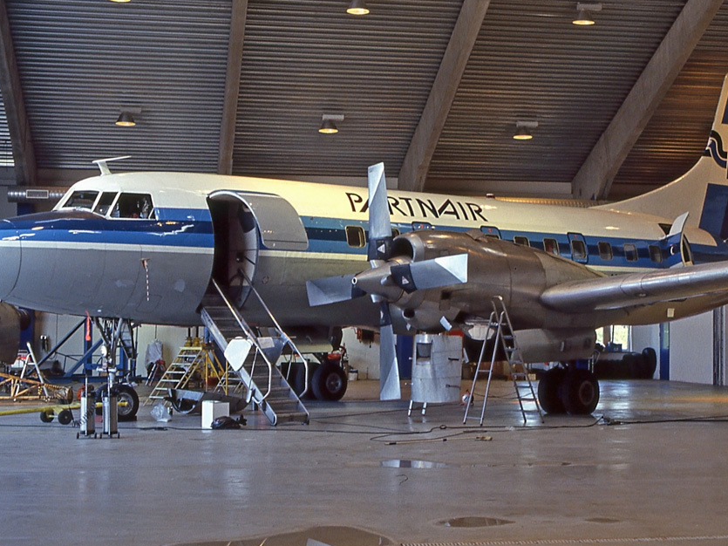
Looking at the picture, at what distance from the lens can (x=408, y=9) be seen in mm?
22148

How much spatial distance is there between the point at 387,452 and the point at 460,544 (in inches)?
176

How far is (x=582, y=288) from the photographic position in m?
12.9

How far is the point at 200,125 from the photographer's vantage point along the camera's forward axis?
2517 cm

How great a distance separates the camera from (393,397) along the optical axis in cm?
1331

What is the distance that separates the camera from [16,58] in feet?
74.4

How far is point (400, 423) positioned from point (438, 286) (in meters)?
2.07

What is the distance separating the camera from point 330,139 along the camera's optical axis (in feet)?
86.7

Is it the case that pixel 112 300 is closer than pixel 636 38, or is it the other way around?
pixel 112 300

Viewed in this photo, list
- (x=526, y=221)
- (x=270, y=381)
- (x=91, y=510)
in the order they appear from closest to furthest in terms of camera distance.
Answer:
(x=91, y=510), (x=270, y=381), (x=526, y=221)

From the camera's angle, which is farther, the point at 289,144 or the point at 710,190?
the point at 289,144

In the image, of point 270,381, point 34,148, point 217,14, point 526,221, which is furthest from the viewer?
point 34,148

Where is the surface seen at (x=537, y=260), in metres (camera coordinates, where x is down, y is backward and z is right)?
(-0.19, -13.36, 2.60)

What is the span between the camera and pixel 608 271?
17.6m

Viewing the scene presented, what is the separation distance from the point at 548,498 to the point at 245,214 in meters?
9.35

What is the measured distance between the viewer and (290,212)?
14.5 m

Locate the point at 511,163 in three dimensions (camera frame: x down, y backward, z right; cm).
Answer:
(-347, -2832, 467)

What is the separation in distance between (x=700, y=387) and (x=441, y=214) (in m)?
11.2

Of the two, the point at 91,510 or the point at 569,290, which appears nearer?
the point at 91,510

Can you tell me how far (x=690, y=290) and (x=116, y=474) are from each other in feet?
27.4

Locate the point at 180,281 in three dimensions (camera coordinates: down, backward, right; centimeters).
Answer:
(13, -1365, -279)

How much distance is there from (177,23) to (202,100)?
111 inches

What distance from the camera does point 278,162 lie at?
1069 inches
